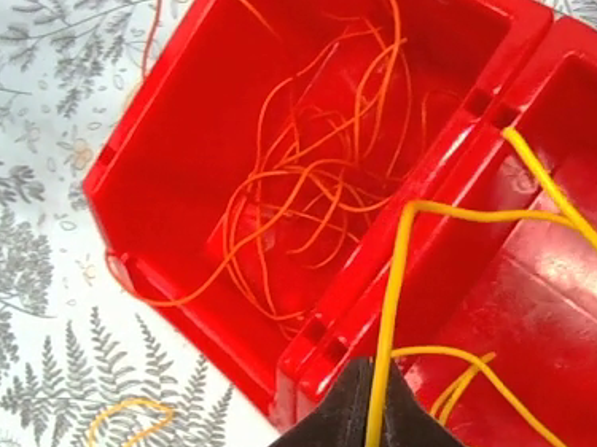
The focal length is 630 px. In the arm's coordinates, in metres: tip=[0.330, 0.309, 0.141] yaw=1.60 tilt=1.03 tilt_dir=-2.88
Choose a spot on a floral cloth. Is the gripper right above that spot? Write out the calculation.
Floral cloth: pixel (10, 15)
Where the gripper would land: (475, 369)
Error right in the picture ~ -0.280 m
Error up in the picture ~ 0.212 m
Picture right, in the arm's axes = (cos(yaw), sin(yaw)) = (cos(1.60), sin(1.60)) = (-0.029, 1.000)
Picture up, in the arm's axes = (-sin(yaw), cos(yaw)) = (-1.000, -0.029)
Move = error right * picture right + error up * picture up = -0.280 * (-0.029, 1.000) + 0.212 * (-1.000, -0.029) = (-0.204, -0.286) m
New position = tip + move = (0.330, 0.309) + (-0.204, -0.286) = (0.126, 0.023) m
Length of the move = sqrt((-0.204)**2 + (-0.286)**2) = 0.351 m
Lined up (within 0.02 m)? 0.351 >= 0.02, so no
